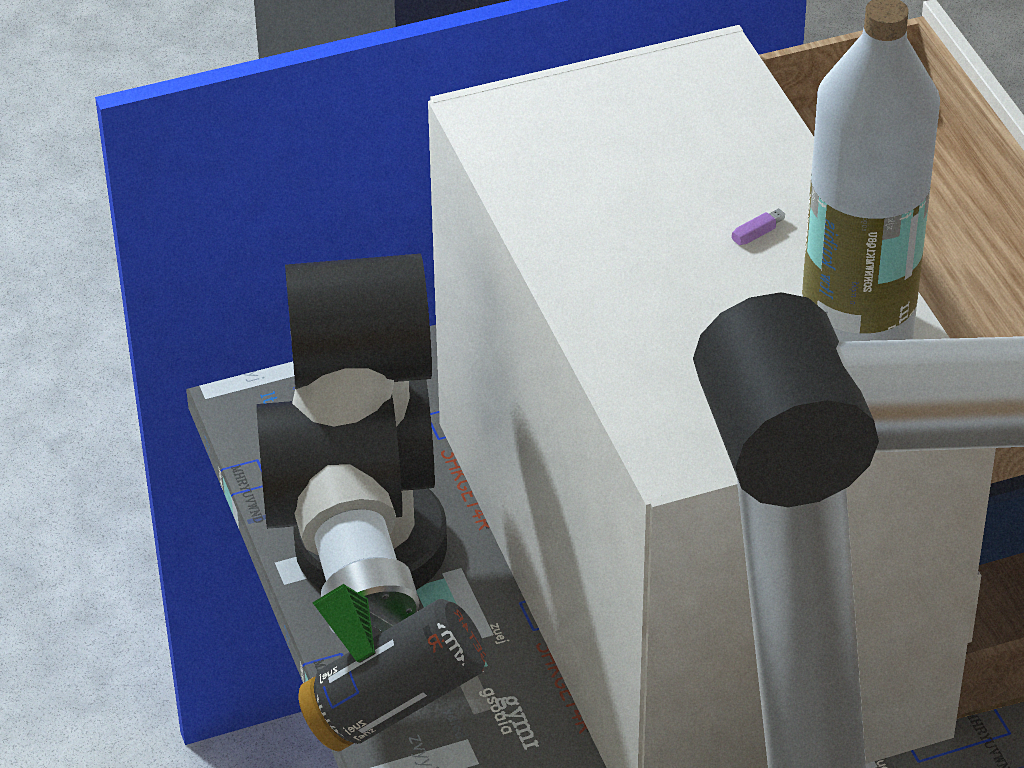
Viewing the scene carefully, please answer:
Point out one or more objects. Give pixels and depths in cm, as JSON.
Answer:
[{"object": "bottle", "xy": [871, 182], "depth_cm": 219.4}]

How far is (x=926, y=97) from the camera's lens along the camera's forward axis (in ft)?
7.123

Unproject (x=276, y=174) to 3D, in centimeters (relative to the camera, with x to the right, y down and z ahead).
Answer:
(-23.2, -20.7, 300.8)

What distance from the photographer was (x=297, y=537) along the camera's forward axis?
268.8cm

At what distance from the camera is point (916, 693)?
98.43 inches

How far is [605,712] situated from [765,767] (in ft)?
0.454

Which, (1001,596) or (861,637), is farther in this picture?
(1001,596)

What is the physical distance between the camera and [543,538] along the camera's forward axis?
2.555 m

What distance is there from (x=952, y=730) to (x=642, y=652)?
35.1cm

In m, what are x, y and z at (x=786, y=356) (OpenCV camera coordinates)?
(0.175, -0.018, 1.944)

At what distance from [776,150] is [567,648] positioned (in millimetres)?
453

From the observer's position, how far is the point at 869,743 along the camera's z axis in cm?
252.5

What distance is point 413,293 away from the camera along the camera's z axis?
2.460 metres

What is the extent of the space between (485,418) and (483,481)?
89 mm

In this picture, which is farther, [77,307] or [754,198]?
[77,307]

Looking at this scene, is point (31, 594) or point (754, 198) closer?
point (754, 198)

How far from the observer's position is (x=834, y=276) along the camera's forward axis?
2.268 m

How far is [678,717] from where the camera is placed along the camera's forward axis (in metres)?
2.409
